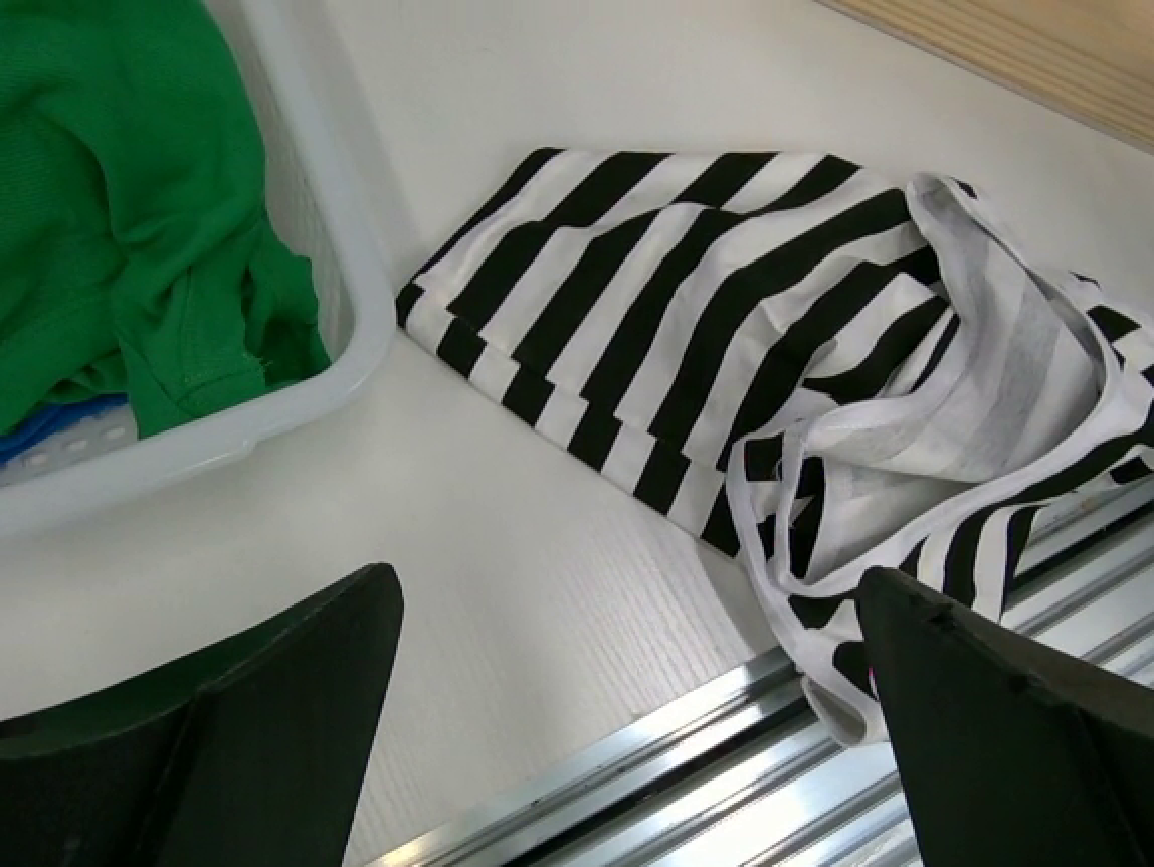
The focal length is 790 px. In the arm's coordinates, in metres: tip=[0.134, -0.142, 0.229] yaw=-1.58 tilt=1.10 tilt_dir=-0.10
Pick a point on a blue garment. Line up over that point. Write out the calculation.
Blue garment: pixel (51, 421)
Spot straight below the gripper: (558, 639)
Gap right in the image ≈ -0.221 m
Gap up in the image ≈ 0.087 m
Image right, in the arm's axes = (cos(yaw), sin(yaw)) = (cos(-1.58), sin(-1.58)) = (-0.009, -1.000)
Image up, in the arm's axes = (-sin(yaw), cos(yaw)) = (1.000, -0.009)
Move = gap right × image right + gap up × image up = -0.221 × (-0.009, -1.000) + 0.087 × (1.000, -0.009) = (0.089, 0.220) m
Goal = tip + move = (0.134, -0.142) + (0.089, 0.220) = (0.223, 0.078) m
Distance to move = √(0.089² + 0.220²) = 0.237 m
Lined up before moving (within 0.02 m)? 0.237 ≥ 0.02, so no
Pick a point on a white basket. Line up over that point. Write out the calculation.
White basket: pixel (91, 467)
Spot straight below the gripper: (558, 639)
Gap right in the image ≈ -0.157 m
Gap up in the image ≈ 0.047 m
Image right, in the arm's axes = (cos(yaw), sin(yaw)) = (cos(-1.58), sin(-1.58)) = (-0.009, -1.000)
Image up, in the arm's axes = (-sin(yaw), cos(yaw)) = (1.000, -0.009)
Move = gap right × image right + gap up × image up = -0.157 × (-0.009, -1.000) + 0.047 × (1.000, -0.009) = (0.048, 0.157) m
Goal = tip + move = (0.134, -0.142) + (0.048, 0.157) = (0.182, 0.015) m
Distance to move = √(0.048² + 0.157²) = 0.164 m
Lined up before moving (within 0.02 m)? 0.164 ≥ 0.02, so no
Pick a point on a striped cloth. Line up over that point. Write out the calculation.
Striped cloth: pixel (801, 353)
Spot straight below the gripper: (558, 639)
Gap right in the image ≈ 0.106 m
Gap up in the image ≈ 0.131 m
Image right, in the arm's axes = (cos(yaw), sin(yaw)) = (cos(-1.58), sin(-1.58)) = (-0.009, -1.000)
Image up, in the arm's axes = (-sin(yaw), cos(yaw)) = (1.000, -0.009)
Move = gap right × image right + gap up × image up = 0.106 × (-0.009, -1.000) + 0.131 × (1.000, -0.009) = (0.130, -0.107) m
Goal = tip + move = (0.134, -0.142) + (0.130, -0.107) = (0.264, -0.249) m
Distance to move = √(0.130² + (-0.107)²) = 0.168 m
Lined up before moving (within 0.02 m)? 0.168 ≥ 0.02, so no
